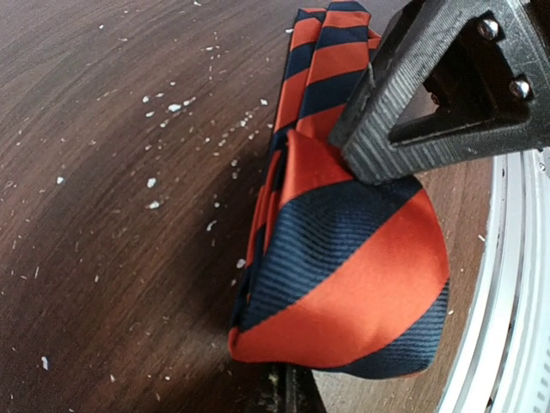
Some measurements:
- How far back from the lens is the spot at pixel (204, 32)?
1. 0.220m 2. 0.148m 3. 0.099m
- 2
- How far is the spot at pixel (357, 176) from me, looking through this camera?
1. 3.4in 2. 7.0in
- 1
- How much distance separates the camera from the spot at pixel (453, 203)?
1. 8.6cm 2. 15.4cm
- 2
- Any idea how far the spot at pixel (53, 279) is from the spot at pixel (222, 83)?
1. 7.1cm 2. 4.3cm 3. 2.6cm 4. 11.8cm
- 4
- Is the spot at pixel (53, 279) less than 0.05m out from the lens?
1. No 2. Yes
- 1
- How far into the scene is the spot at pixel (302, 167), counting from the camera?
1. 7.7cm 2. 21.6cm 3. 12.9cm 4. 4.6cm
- 1
